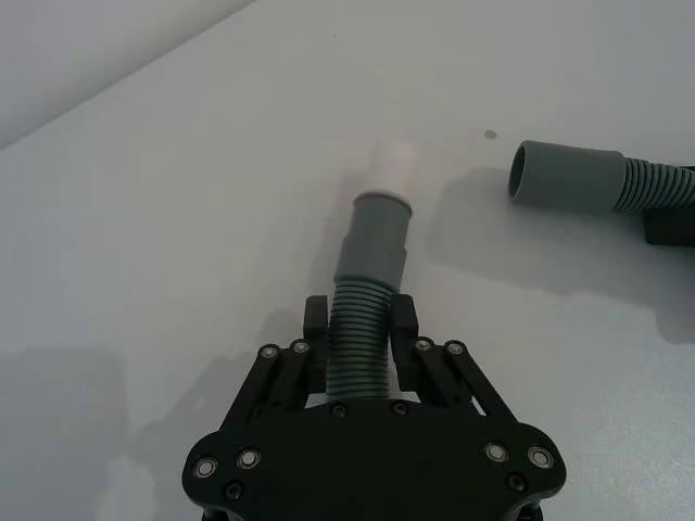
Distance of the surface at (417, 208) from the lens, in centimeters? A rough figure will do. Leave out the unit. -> 16
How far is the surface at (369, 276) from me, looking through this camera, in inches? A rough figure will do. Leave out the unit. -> 6
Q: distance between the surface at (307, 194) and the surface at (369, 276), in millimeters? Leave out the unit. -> 41
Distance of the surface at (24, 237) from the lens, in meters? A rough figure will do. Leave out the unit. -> 0.15
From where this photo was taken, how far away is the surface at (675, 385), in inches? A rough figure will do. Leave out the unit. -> 6
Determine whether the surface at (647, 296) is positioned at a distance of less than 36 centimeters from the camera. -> Yes
